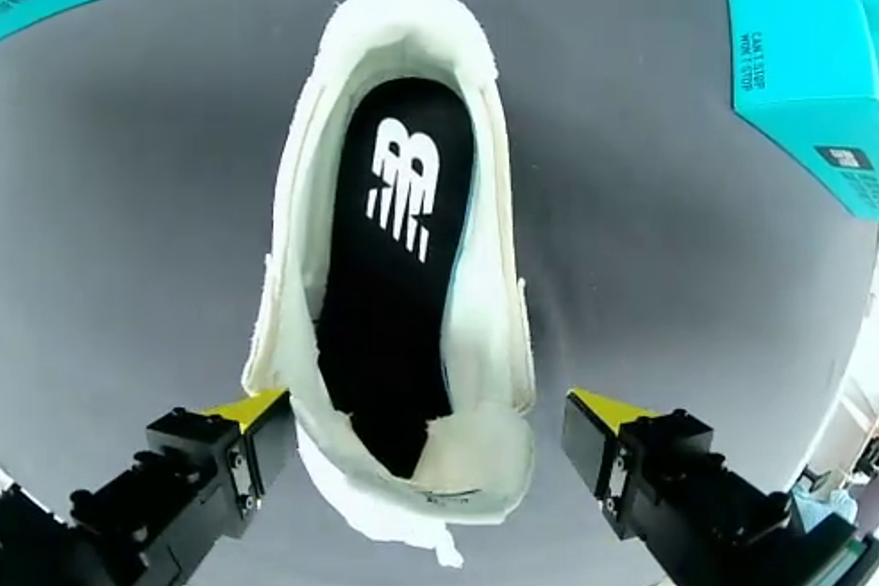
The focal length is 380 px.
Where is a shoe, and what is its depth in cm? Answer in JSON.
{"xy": [393, 336], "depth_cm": 16.9}
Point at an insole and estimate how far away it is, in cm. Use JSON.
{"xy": [410, 142], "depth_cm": 15.1}
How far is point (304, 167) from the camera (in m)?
0.12
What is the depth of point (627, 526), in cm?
6.4
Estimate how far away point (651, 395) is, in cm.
25.2
